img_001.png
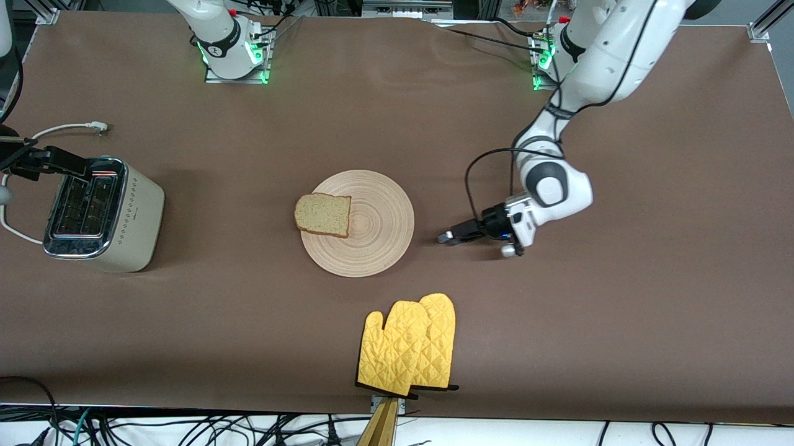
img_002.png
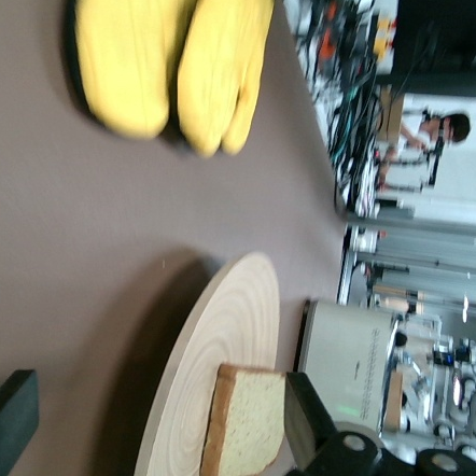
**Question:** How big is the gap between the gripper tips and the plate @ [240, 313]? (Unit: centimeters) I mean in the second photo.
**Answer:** 21.9 cm

